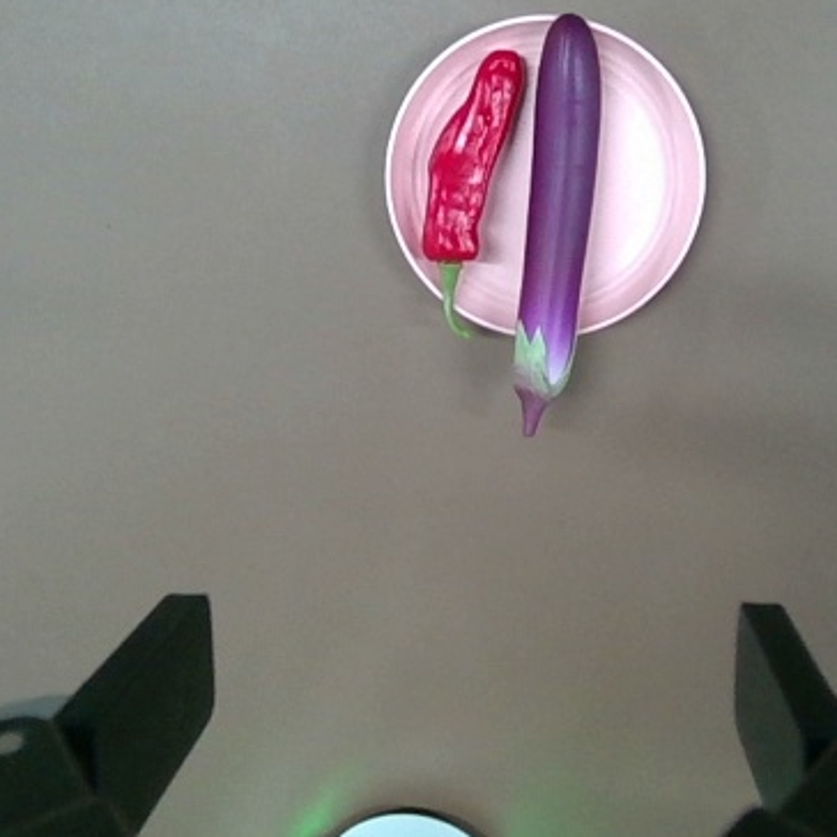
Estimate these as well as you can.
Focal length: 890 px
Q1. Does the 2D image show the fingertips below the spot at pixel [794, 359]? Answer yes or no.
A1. yes

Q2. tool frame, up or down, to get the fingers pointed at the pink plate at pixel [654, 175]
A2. up

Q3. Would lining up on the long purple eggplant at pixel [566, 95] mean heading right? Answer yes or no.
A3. yes

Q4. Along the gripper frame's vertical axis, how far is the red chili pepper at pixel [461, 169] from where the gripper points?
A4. up 11.9cm

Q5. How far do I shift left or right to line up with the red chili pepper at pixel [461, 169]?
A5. left 3.3cm

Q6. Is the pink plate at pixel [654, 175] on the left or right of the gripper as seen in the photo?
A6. right

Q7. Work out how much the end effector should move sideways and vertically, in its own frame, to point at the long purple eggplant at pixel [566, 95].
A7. right 3.0cm, up 16.0cm

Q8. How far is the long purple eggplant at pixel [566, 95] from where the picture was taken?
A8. around 51.7cm

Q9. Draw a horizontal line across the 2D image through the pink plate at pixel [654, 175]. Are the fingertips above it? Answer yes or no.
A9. no

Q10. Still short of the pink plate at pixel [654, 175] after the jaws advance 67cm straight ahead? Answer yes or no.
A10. no

